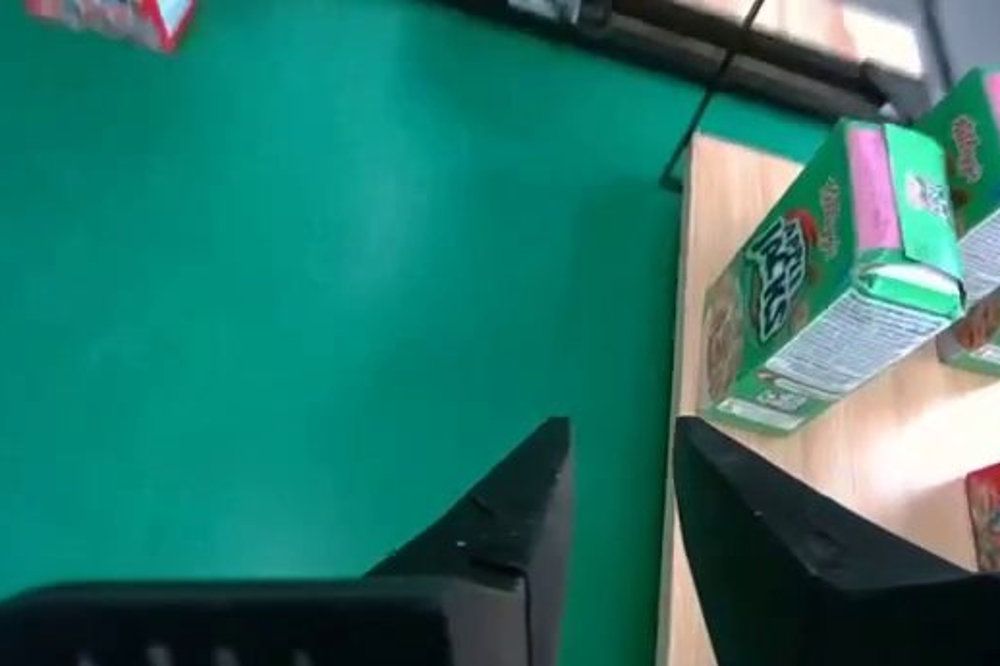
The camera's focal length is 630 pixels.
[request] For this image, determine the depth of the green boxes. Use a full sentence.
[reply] From the viewpoint of this photo, the green boxes is 20.2cm away.
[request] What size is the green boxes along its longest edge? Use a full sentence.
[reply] The actual length of the green boxes is close to 13.1cm.
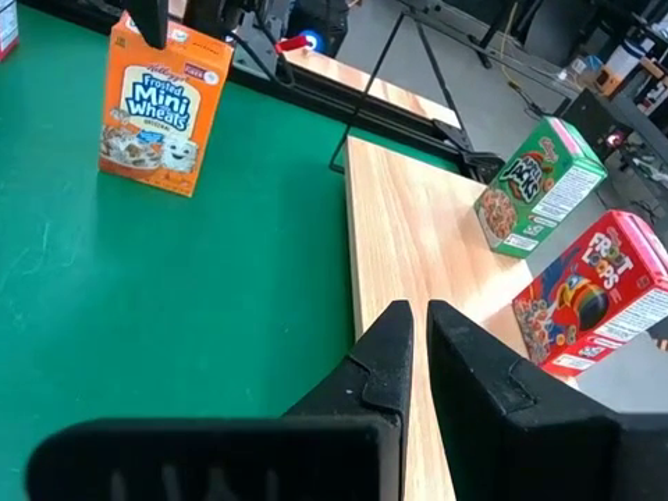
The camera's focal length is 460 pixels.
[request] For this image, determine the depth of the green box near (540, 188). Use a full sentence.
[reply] From the viewpoint of this photo, the green box near (540, 188) is 40.9cm away.
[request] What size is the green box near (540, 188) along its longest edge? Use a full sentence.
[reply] The actual length of the green box near (540, 188) is close to 12.5cm.
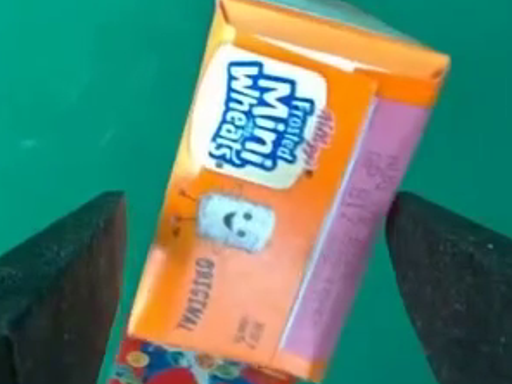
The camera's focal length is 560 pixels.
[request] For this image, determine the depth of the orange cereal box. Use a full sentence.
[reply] From the viewpoint of this photo, the orange cereal box is 10.0cm away.
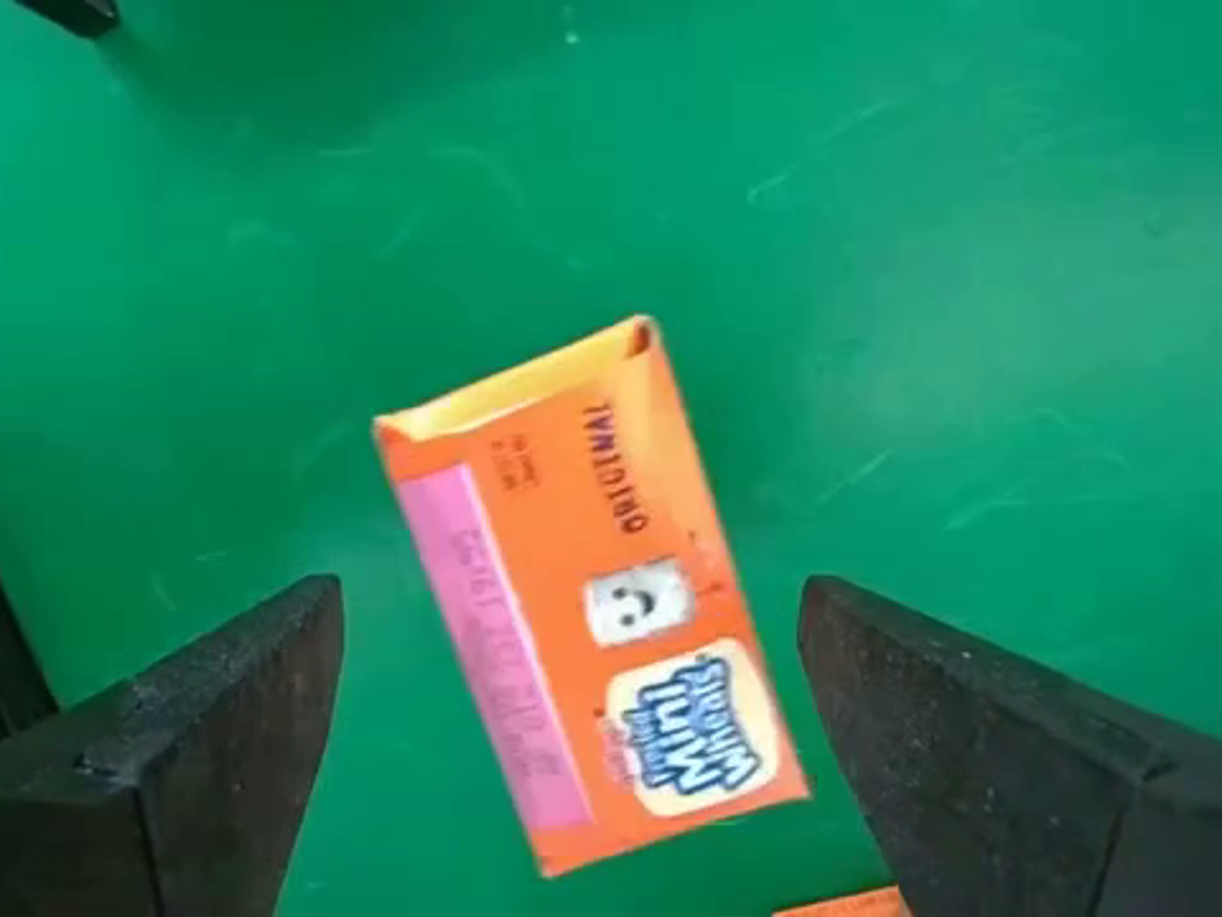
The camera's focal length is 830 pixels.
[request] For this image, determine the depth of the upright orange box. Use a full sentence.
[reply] From the viewpoint of this photo, the upright orange box is 11.1cm away.
